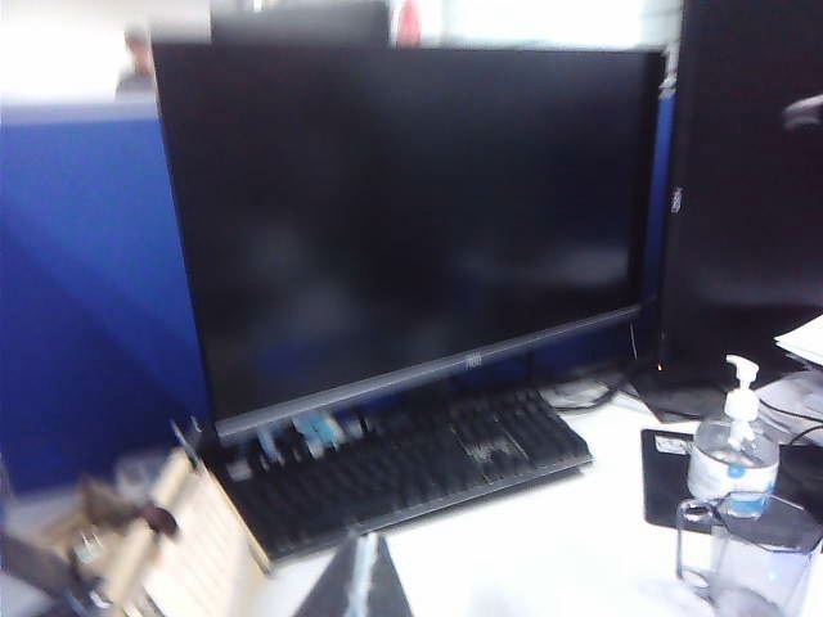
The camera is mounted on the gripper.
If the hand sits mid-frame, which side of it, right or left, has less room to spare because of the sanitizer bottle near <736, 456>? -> right
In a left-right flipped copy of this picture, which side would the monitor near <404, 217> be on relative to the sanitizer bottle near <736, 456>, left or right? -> right
